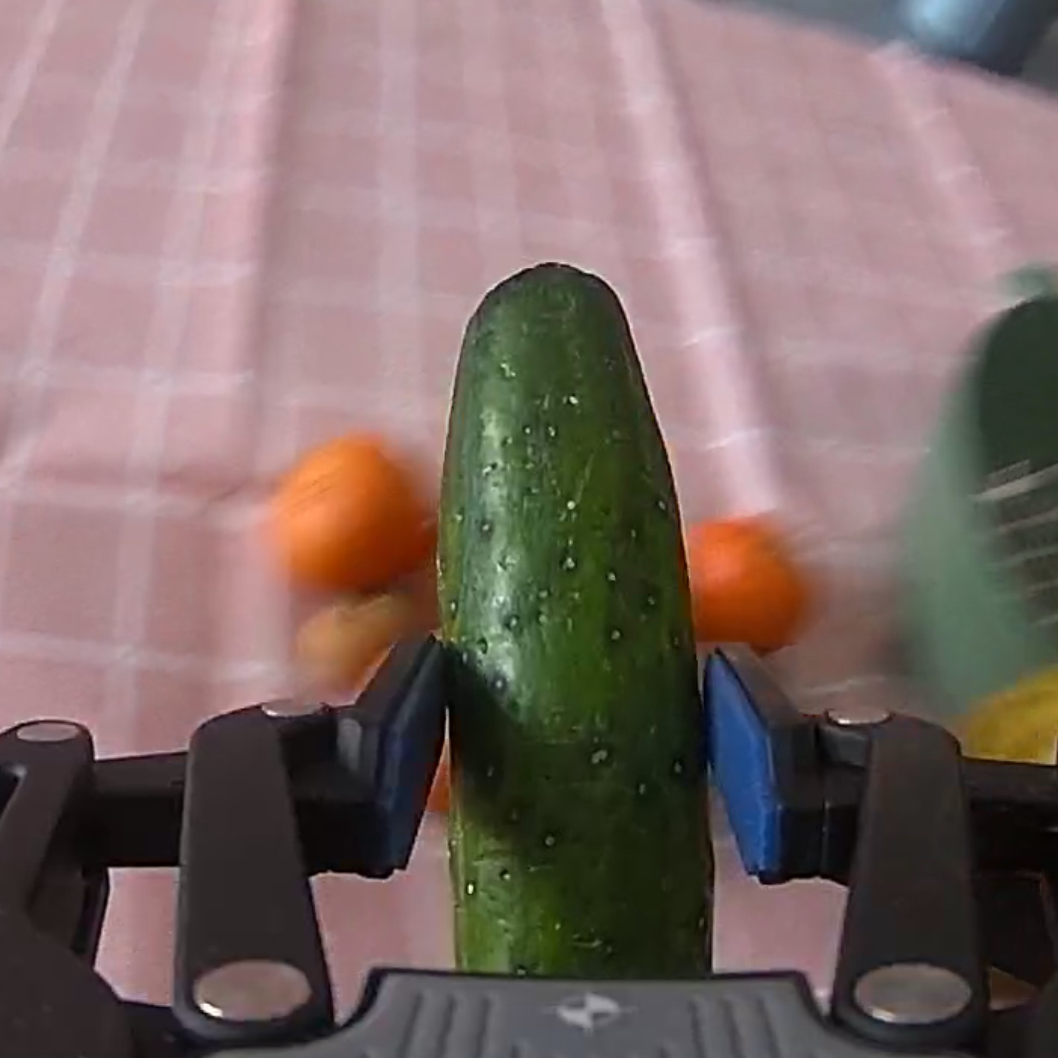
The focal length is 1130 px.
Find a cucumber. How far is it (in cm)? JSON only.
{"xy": [577, 793], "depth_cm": 13.2}
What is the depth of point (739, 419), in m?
0.386
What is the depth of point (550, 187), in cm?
43.6
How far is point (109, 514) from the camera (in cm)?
28.7
